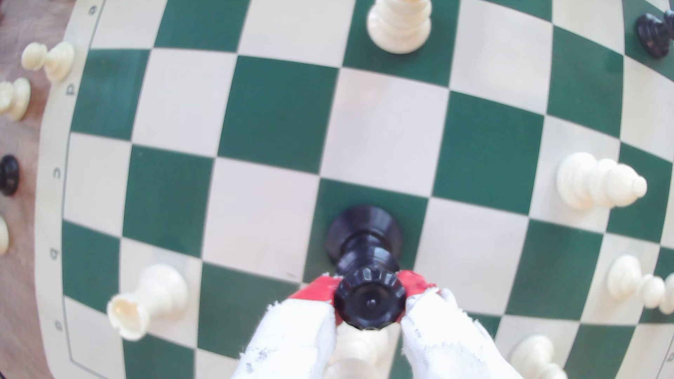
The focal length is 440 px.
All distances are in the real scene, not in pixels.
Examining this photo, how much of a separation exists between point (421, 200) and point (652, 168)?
103 millimetres

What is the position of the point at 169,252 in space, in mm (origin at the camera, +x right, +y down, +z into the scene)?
(-67, 20, 145)

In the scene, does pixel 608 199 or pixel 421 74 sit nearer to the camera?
pixel 608 199

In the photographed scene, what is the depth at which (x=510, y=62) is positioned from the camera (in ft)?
0.444

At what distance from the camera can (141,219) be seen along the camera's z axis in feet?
0.471

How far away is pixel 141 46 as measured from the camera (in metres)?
0.136

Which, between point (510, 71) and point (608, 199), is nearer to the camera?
point (608, 199)

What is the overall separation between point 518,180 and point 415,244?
1.65 inches

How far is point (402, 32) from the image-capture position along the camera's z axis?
4.81 inches

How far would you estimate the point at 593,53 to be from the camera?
0.134 metres

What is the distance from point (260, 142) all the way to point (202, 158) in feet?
0.071

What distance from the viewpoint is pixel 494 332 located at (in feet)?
0.476

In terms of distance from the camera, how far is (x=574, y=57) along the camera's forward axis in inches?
5.28

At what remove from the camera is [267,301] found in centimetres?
14.6

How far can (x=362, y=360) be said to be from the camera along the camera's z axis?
125mm

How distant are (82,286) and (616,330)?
23.0cm

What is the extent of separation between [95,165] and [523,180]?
160mm

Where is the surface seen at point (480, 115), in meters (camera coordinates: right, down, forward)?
(0.042, -0.028, 0.138)

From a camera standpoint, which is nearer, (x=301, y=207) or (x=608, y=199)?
(x=608, y=199)

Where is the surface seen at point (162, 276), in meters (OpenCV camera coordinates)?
(-0.068, 0.028, 0.138)

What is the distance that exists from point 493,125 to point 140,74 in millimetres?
128
